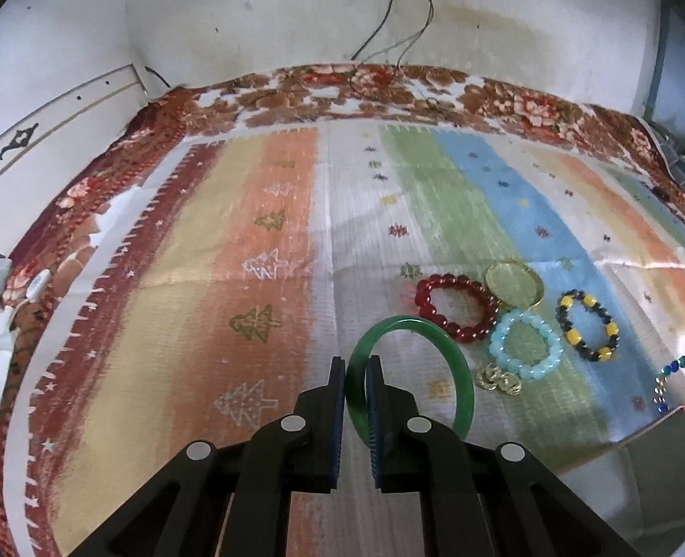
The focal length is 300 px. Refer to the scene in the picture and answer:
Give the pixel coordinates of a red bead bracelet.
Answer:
[428, 303]

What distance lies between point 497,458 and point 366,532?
0.116m

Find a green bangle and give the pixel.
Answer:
[453,358]

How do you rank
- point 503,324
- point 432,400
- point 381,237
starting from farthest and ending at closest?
point 381,237, point 503,324, point 432,400

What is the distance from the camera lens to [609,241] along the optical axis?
315 mm

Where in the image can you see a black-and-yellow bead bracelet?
[567,308]

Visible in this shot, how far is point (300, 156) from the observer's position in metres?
0.453

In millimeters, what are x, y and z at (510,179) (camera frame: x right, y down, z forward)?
(268, -163, 417)

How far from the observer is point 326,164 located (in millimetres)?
427

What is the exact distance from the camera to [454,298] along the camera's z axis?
250 mm

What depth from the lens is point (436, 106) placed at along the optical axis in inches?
27.95

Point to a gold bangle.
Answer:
(537,288)

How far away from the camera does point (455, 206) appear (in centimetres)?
35.1

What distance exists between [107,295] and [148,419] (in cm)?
17.0

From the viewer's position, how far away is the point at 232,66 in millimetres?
825

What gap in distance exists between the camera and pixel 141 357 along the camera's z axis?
0.203m

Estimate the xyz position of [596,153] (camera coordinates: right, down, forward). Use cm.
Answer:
(78.1, -40.3, 63.3)

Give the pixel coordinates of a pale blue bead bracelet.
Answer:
[503,343]

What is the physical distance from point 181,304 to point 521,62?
48.56 inches

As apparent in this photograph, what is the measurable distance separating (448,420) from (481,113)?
0.836 metres

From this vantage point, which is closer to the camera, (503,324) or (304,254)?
(503,324)

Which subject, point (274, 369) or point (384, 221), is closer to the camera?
point (274, 369)
